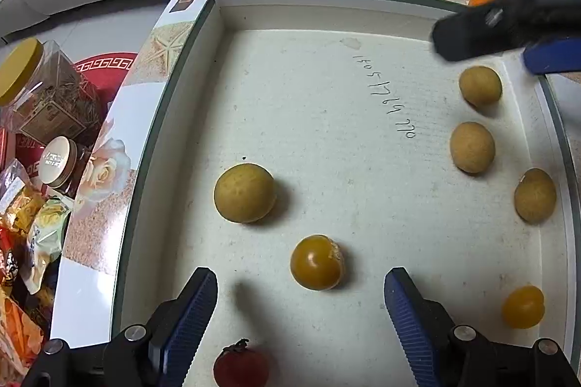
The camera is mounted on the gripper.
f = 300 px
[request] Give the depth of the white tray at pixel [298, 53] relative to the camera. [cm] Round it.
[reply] 18 cm
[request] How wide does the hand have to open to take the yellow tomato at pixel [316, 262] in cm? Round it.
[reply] 2 cm
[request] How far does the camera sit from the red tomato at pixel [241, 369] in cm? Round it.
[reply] 10 cm
